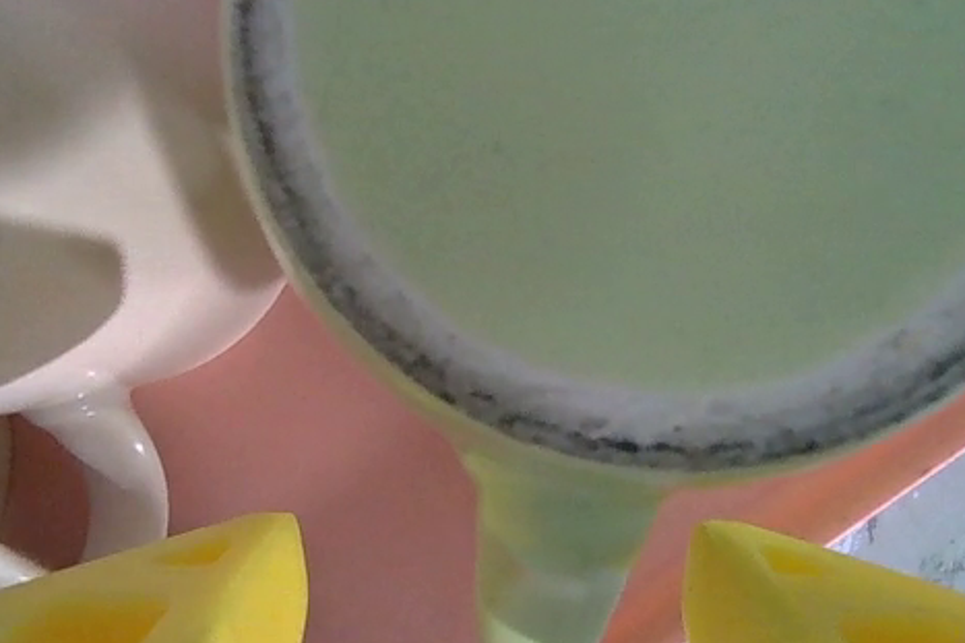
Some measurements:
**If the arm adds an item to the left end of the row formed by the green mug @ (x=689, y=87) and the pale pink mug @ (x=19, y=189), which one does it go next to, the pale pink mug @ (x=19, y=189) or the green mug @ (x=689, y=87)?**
The pale pink mug.

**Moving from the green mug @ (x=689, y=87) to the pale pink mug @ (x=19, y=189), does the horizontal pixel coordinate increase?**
No.

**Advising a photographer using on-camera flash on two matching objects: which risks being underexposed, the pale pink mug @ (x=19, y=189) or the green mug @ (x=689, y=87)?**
The pale pink mug.

